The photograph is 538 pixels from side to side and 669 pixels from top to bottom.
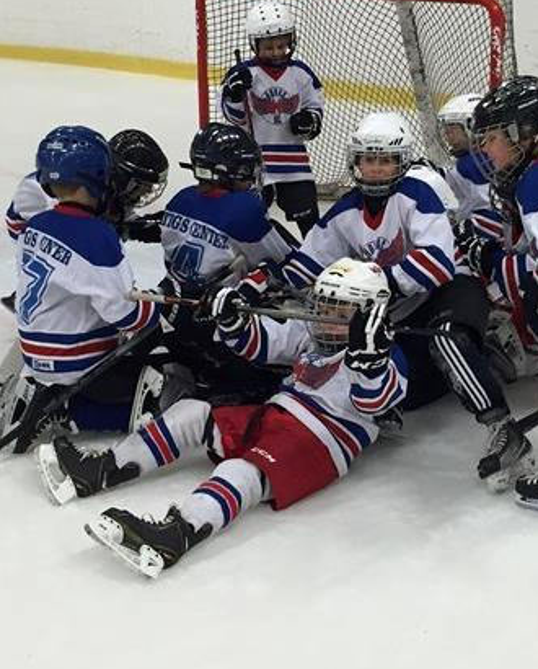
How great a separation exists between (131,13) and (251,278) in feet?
20.5

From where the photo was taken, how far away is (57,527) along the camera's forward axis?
7.29 feet

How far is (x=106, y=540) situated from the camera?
202 centimetres

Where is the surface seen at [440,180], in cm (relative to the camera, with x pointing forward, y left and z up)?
(281, -42, 38)

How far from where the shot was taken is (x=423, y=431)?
8.56ft

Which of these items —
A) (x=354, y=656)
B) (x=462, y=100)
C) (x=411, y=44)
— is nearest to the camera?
(x=354, y=656)

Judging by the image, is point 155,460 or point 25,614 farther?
point 155,460

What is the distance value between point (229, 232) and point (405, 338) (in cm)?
48

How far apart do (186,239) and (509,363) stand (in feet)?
2.72

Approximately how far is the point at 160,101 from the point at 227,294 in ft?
16.4

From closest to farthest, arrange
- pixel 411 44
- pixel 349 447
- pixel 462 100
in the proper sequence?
pixel 349 447
pixel 462 100
pixel 411 44

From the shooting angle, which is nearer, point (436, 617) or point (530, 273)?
point (436, 617)

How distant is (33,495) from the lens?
2.36 metres

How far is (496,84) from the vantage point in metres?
3.60

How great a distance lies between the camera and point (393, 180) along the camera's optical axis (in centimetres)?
246

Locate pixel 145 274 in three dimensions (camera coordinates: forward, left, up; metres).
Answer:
(3.83, 0.41, 0.20)

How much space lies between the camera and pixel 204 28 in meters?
4.88

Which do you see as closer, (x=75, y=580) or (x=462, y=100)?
(x=75, y=580)

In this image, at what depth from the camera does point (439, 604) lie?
195cm

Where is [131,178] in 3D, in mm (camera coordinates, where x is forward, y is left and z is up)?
(2690, 321, 364)

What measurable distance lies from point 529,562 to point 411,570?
21cm

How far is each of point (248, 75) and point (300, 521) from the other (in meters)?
2.08

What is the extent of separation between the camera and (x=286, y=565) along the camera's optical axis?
207 cm
